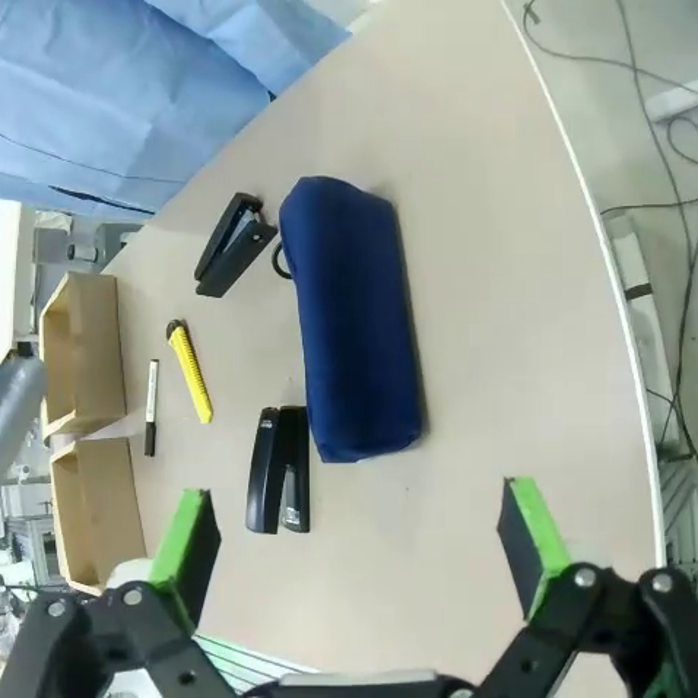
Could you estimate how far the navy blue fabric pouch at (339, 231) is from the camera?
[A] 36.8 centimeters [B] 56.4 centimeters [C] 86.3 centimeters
[A]
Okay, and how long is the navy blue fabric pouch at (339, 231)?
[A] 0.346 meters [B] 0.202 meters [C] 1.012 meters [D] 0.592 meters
[B]
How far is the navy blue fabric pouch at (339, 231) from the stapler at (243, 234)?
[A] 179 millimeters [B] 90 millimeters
[A]
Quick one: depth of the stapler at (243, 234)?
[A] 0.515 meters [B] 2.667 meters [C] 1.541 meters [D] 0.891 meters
[A]
